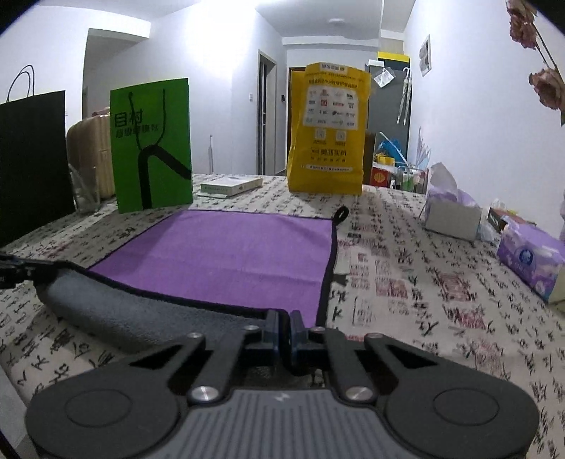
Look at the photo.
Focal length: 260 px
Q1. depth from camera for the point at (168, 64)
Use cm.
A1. 243 centimetres

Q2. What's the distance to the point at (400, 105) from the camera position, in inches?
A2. 98 inches

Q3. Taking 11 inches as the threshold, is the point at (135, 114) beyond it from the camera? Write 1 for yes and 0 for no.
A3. 1

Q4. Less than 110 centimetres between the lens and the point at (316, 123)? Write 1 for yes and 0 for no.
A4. 1

